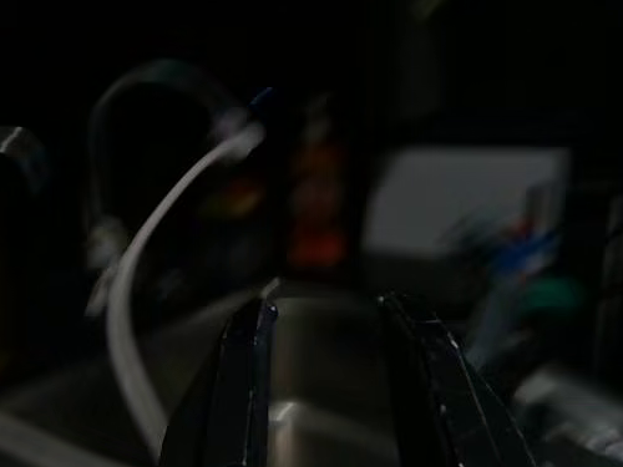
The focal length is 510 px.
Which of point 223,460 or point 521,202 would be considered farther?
point 521,202

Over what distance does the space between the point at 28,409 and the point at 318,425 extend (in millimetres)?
382

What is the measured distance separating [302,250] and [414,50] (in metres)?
0.383

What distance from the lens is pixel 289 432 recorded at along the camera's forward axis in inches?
27.29

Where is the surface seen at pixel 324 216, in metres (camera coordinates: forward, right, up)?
(0.814, 0.022, 0.028)

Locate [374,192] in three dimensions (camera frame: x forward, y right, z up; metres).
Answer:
(0.922, 0.116, 0.075)

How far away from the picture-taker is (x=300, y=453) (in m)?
0.662

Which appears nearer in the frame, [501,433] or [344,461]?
[501,433]

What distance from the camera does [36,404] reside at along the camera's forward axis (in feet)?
1.523

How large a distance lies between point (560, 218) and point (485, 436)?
786 mm

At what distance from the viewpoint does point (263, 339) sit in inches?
3.53

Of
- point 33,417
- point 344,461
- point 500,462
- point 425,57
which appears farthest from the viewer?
point 425,57

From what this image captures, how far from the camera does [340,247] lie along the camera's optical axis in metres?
0.830

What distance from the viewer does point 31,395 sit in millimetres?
466

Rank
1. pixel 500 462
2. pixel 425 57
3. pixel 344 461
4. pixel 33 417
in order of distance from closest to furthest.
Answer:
pixel 500 462, pixel 33 417, pixel 344 461, pixel 425 57

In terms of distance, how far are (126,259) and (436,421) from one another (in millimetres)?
439

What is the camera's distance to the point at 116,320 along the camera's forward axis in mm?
428

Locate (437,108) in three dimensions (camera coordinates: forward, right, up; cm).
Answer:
(84.9, 21.2, 20.8)

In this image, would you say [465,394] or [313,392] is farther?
[313,392]

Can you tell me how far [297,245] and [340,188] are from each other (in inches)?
4.60

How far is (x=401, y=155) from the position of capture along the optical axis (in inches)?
35.17

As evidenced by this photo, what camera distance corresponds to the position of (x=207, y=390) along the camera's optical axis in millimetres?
76

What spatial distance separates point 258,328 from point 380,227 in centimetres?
83.7
